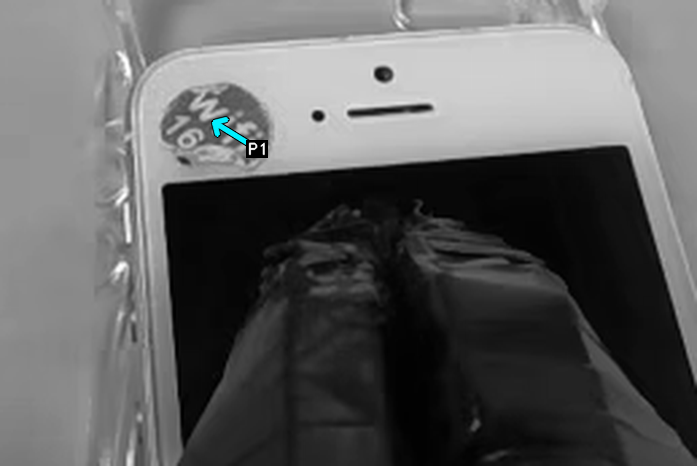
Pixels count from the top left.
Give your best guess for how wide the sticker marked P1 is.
1.2 centimetres.

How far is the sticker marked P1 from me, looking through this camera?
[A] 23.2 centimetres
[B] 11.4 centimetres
B

